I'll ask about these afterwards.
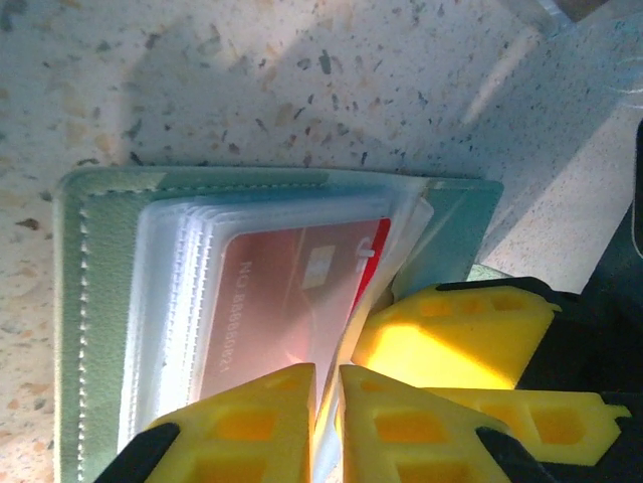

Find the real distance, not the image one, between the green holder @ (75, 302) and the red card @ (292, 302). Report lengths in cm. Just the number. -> 4.4
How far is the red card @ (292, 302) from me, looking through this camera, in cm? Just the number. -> 9.1
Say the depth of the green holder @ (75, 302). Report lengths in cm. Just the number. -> 6.2
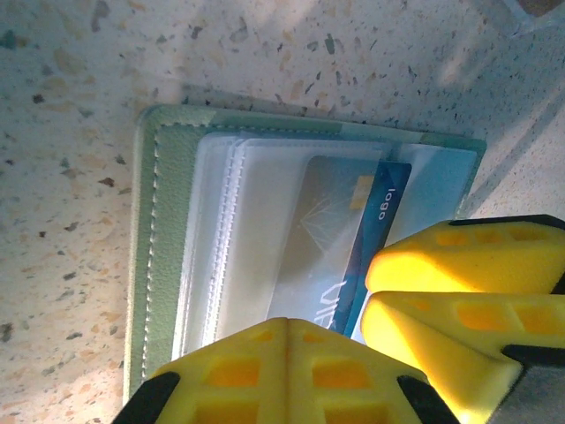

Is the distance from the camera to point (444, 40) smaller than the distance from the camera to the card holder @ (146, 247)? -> no
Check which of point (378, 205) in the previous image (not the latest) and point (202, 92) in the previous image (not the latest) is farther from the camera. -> point (378, 205) in the previous image (not the latest)
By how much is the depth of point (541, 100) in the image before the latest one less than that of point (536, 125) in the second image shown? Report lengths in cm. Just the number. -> 4.1
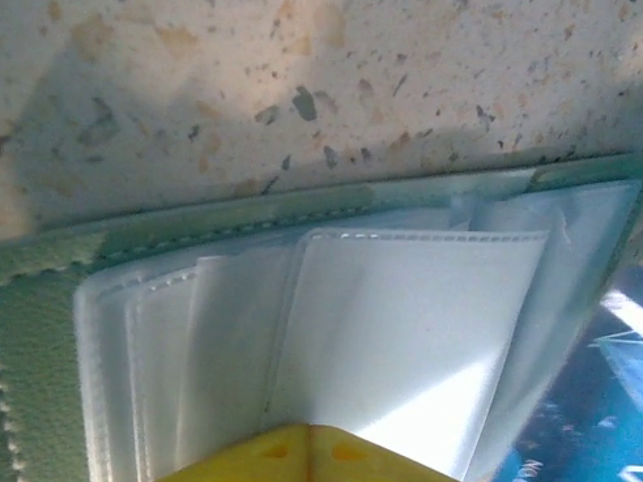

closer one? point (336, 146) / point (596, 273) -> point (336, 146)
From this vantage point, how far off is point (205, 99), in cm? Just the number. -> 6.1
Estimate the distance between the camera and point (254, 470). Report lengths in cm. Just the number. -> 7.0
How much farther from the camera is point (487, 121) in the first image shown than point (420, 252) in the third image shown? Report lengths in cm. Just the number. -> 5.0
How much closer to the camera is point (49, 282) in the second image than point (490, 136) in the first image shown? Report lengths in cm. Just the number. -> 8.3
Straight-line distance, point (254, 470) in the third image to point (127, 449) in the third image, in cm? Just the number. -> 1.9
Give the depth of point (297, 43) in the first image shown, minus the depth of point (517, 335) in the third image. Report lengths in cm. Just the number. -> -6.1
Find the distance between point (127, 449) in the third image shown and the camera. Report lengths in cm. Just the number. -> 7.2
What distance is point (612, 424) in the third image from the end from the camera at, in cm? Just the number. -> 8.3
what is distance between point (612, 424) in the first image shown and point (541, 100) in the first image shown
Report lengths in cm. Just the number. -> 13.9
